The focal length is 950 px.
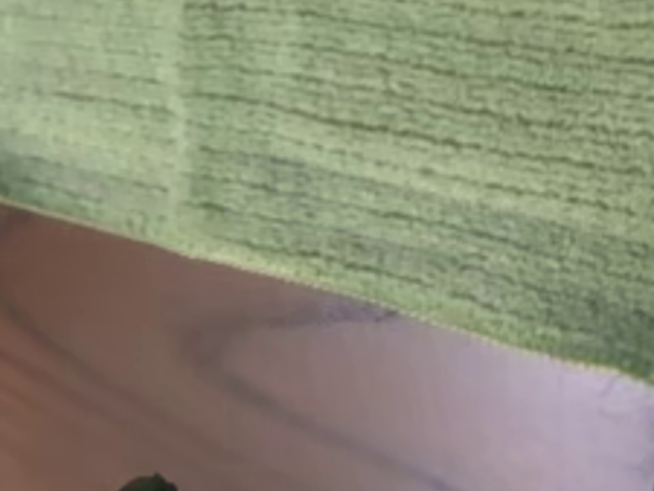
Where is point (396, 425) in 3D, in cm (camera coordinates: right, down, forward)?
(1.9, 4.7, 24.8)

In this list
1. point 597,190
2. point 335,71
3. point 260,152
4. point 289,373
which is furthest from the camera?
point 289,373

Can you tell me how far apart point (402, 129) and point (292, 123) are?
0.031m

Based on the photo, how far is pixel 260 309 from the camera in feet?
0.856

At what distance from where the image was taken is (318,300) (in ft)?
0.813

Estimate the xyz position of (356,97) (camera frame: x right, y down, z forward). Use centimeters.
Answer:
(0.7, -3.5, 21.8)

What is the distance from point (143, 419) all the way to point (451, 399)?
0.381 feet

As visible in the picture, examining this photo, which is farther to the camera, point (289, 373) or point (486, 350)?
point (289, 373)

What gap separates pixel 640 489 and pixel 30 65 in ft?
0.661

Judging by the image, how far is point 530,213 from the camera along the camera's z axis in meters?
0.204

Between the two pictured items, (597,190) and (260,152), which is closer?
(597,190)

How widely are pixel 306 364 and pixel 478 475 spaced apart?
0.177 feet

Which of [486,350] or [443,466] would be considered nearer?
[486,350]

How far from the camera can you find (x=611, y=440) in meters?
0.213

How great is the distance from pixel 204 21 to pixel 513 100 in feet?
0.274

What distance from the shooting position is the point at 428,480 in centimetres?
24.9

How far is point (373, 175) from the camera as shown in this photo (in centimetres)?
22.4

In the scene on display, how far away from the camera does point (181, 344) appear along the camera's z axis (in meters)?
0.284

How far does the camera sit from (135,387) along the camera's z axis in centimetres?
30.4

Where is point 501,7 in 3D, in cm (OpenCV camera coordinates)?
(3.6, -4.9, 19.1)

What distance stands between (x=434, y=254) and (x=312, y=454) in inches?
3.15

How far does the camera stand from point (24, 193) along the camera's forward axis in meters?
0.294

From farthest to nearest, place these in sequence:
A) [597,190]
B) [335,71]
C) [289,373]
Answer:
[289,373]
[335,71]
[597,190]
